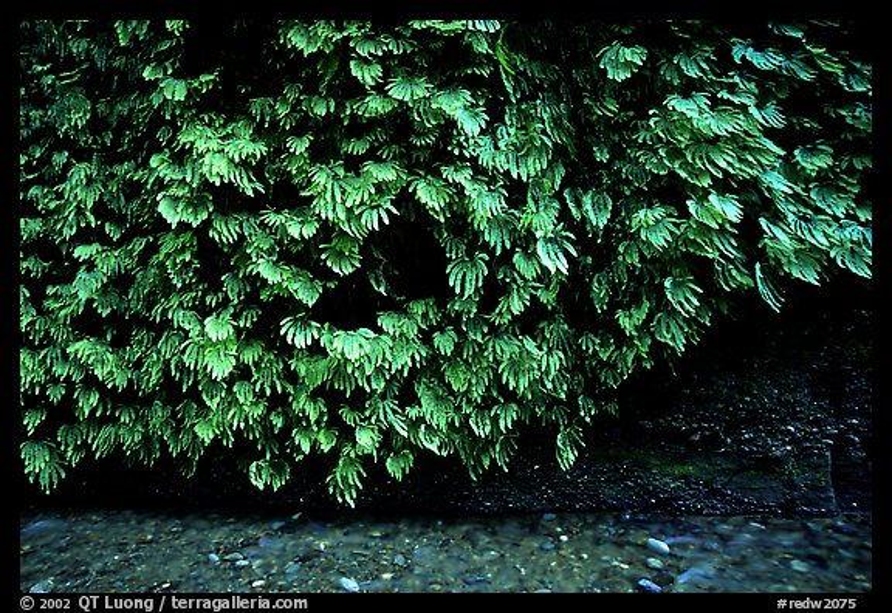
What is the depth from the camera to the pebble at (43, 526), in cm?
340.8
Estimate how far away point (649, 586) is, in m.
2.75
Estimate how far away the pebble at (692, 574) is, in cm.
282.8
